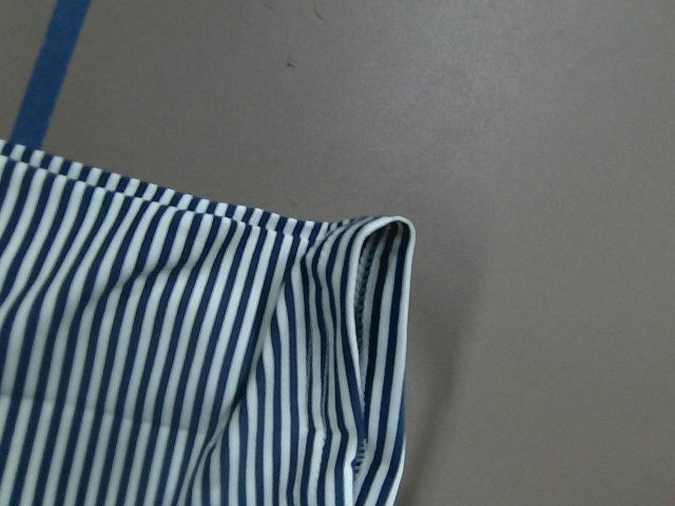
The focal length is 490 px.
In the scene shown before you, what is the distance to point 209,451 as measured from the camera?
15.9cm

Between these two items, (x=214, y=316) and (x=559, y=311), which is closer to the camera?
(x=214, y=316)

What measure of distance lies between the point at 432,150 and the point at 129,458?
0.148 m

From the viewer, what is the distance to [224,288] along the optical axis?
161 millimetres

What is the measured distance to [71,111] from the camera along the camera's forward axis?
0.158 metres

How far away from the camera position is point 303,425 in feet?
0.538

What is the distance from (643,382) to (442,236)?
0.353 feet

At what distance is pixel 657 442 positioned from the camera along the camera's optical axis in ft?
0.668

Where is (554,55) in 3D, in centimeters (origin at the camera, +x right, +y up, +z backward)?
(8.5, 7.8, -19.3)

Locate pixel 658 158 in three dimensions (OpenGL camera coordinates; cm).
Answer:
(13.3, 3.9, -20.2)

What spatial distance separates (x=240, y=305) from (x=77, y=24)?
0.106 meters

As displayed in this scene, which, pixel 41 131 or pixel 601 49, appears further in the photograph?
pixel 601 49

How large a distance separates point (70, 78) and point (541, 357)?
19.7 centimetres

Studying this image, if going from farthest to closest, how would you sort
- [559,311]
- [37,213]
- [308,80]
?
[559,311] → [308,80] → [37,213]

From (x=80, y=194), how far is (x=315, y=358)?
0.093 metres

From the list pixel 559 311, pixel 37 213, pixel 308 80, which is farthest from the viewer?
pixel 559 311

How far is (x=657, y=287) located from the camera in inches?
7.99

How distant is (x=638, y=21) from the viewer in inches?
7.87

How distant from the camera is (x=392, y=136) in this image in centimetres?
18.0

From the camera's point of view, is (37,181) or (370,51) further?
(370,51)

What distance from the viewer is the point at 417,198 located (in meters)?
0.182

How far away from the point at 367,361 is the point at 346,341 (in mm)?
14

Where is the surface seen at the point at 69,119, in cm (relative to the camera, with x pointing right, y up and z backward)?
(-8.7, 4.3, -15.8)
